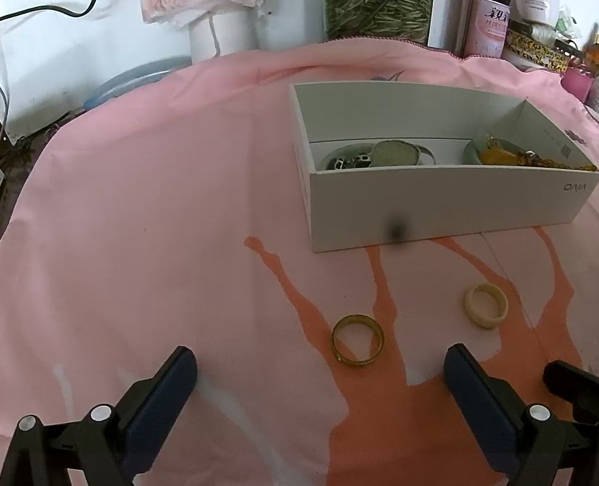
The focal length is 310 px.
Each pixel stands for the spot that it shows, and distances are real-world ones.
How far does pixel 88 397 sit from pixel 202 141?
18.2 cm

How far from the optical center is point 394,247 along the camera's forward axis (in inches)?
5.66

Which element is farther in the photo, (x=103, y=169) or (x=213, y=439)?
(x=103, y=169)

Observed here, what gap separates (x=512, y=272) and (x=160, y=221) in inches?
7.65

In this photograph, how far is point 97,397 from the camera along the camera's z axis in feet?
0.333

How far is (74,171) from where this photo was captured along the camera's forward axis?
20.4cm

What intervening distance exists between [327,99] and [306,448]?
0.184m

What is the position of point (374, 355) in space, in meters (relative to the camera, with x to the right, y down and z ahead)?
(0.029, 0.043, 0.110)

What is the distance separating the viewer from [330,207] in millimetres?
122

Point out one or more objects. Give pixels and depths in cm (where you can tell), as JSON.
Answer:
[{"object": "gold ring", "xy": [358, 340]}, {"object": "cream ring", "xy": [486, 306]}, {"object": "white box", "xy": [449, 203], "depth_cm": 12.7}, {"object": "cloth-covered round table", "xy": [130, 233], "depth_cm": 16.0}]

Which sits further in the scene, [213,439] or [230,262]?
[230,262]

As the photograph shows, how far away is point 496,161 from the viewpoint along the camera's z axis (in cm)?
15.9

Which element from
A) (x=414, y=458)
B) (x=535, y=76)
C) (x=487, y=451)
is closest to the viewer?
(x=487, y=451)

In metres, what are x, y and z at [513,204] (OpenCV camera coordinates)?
(0.110, -0.022, 0.130)

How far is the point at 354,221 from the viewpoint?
0.130m

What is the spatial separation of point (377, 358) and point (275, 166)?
127 mm

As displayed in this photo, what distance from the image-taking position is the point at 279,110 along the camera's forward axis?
22.7 cm

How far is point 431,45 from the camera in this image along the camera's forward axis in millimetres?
339
